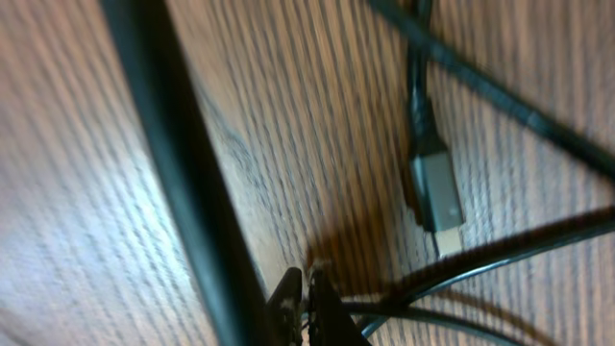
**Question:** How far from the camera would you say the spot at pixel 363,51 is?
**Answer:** 82 millimetres

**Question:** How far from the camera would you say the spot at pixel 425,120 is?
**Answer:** 84 millimetres

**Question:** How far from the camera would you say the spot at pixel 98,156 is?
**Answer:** 99 millimetres

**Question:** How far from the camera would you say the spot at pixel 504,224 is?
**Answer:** 90 millimetres

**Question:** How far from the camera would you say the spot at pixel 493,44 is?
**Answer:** 78 millimetres

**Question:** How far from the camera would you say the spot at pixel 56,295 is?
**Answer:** 117 millimetres

